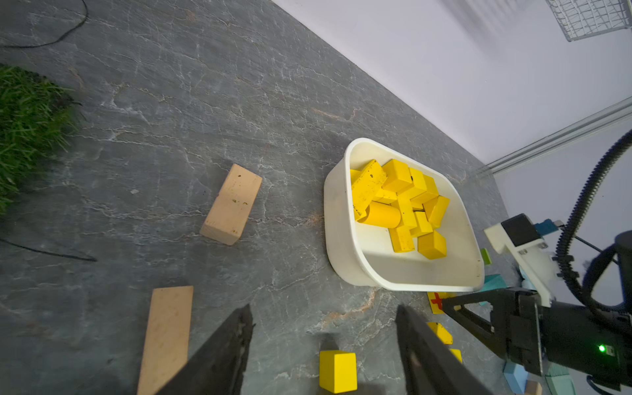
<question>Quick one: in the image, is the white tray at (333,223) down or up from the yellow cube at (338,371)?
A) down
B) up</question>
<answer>B</answer>
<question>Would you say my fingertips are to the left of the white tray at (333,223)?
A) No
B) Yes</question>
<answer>B</answer>
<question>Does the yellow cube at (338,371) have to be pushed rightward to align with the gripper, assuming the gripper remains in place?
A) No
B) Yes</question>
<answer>A</answer>
